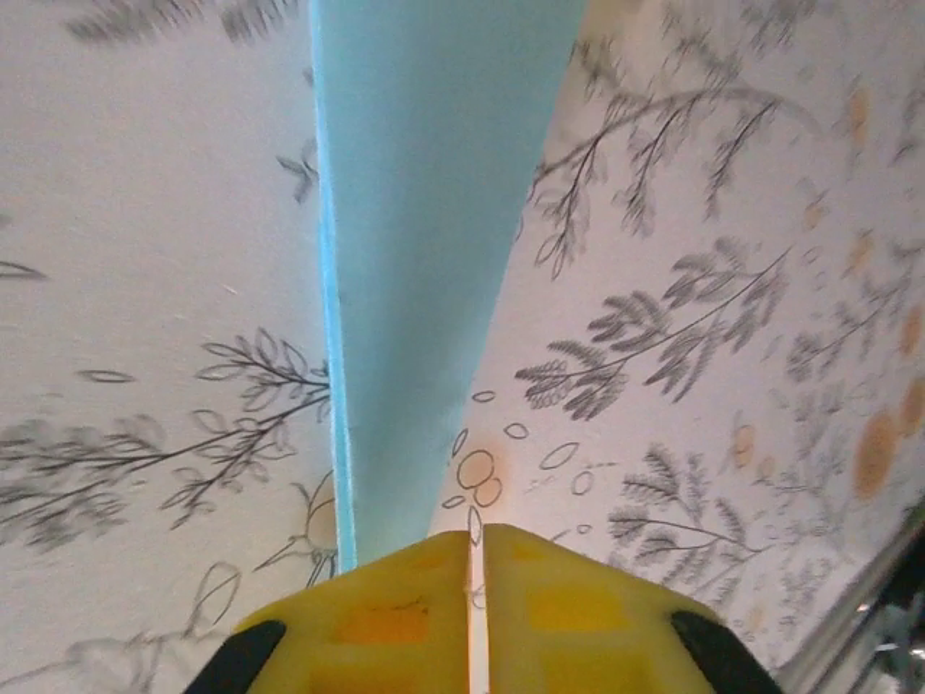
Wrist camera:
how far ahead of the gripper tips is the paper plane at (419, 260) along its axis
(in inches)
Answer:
1.1 in.
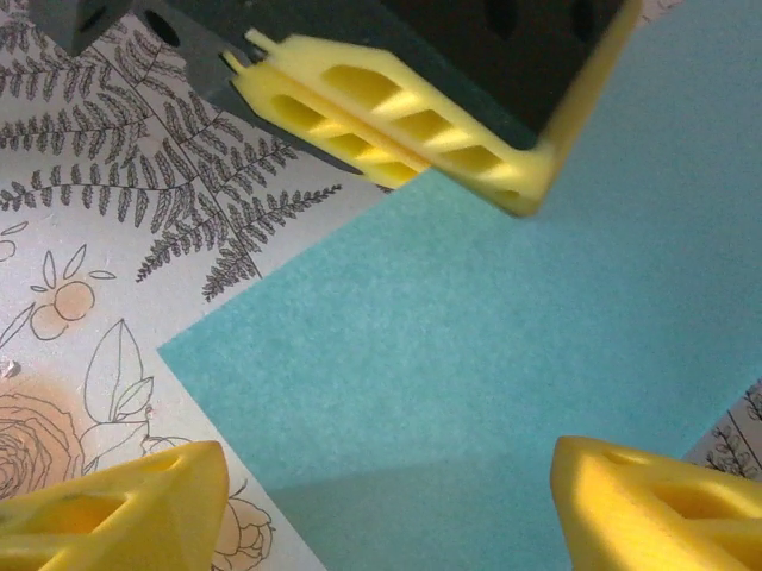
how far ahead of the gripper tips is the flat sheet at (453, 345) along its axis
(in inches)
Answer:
0.6 in.
